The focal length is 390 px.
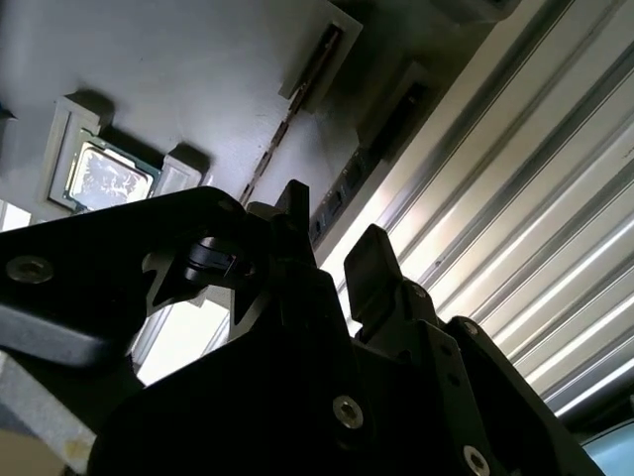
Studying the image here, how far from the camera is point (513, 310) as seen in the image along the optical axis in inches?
8.74

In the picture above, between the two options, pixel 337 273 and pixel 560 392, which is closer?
pixel 337 273

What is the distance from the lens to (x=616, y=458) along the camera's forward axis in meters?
0.22

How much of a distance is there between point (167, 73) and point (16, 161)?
9.0 cm

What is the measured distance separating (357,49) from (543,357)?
0.21m

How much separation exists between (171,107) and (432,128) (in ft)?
0.38

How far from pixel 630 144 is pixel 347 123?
0.13m

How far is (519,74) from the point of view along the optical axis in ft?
0.54

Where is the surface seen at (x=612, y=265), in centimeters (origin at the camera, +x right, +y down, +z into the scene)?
(15.7, 1.5, 20.5)

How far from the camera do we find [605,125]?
0.17 metres

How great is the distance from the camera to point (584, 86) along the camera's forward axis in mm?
164

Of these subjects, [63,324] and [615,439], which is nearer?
[63,324]

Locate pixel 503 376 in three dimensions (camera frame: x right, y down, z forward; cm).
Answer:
(4.5, 3.3, 9.4)

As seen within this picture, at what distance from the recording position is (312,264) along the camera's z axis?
0.10m

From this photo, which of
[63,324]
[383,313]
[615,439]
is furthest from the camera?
[615,439]

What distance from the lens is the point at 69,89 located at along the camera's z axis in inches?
6.61

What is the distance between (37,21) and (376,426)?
0.19m

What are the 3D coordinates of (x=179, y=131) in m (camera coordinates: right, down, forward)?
(-0.061, -0.047, 0.175)

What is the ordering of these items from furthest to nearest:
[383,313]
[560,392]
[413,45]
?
[560,392] > [413,45] > [383,313]

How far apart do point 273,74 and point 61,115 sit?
91mm

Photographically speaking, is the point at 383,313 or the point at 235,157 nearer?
the point at 383,313

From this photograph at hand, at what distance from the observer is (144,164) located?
0.17 metres

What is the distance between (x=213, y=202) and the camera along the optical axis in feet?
0.35
